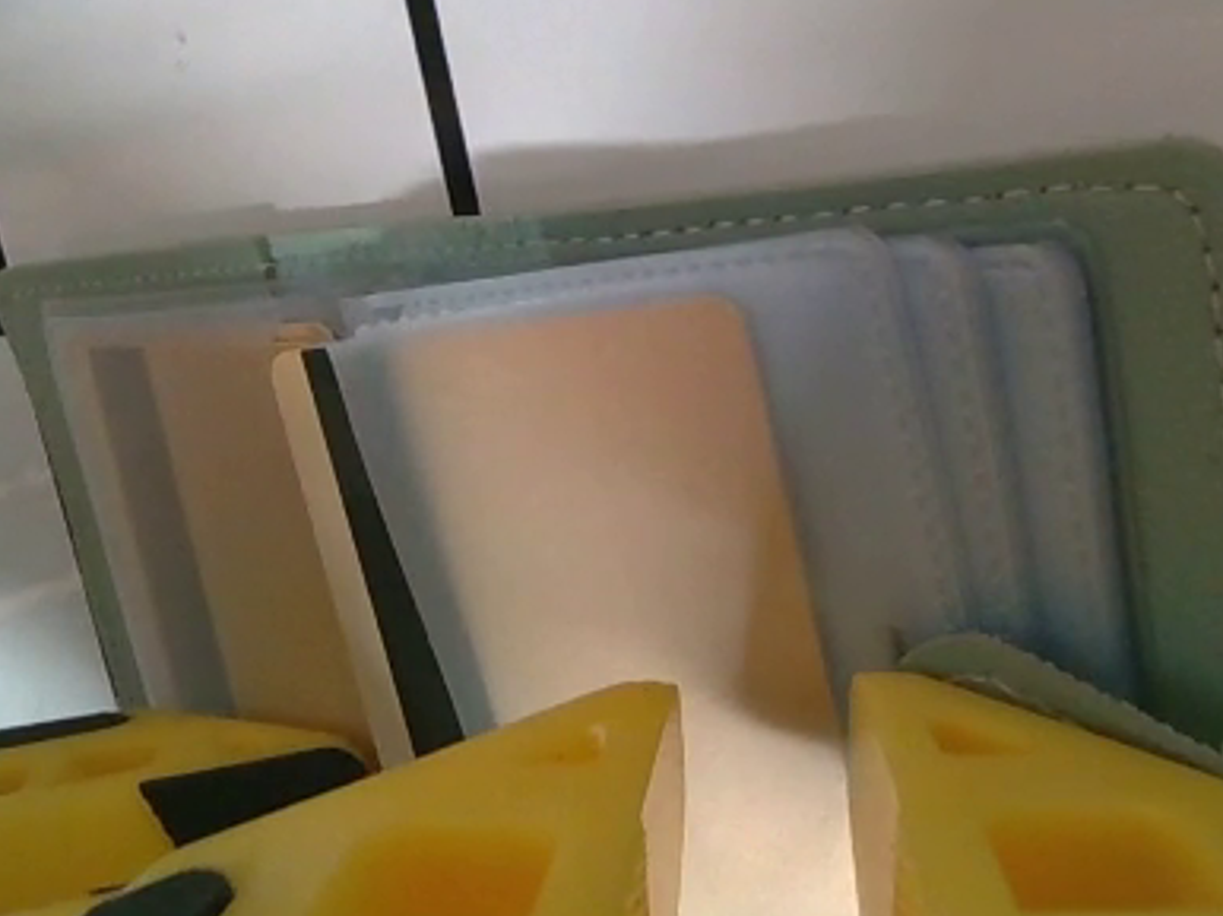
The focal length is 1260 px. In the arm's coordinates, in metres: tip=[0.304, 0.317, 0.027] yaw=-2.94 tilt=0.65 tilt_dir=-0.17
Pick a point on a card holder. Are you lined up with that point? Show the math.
Card holder: pixel (1196, 458)
Spot straight below the gripper: (810, 708)
Error right in the picture ≈ 0.025 m
Error up in the picture ≈ 0.023 m
Picture right, in the arm's axes = (cos(yaw), sin(yaw)) = (cos(-2.94), sin(-2.94)) = (-0.980, -0.200)
Picture up, in the arm's axes = (-sin(yaw), cos(yaw)) = (0.200, -0.980)
Move = error right * picture right + error up * picture up = 0.025 * (-0.980, -0.200) + 0.023 * (0.200, -0.980) = (-0.020, -0.028) m
Target = tip + move = (0.304, 0.317) + (-0.020, -0.028) = (0.284, 0.289) m
Length of the move = sqrt((-0.020)^2 + (-0.028)^2) = 0.034 m
Lined up (within 0.02 m)? 0.034 >= 0.02, so no
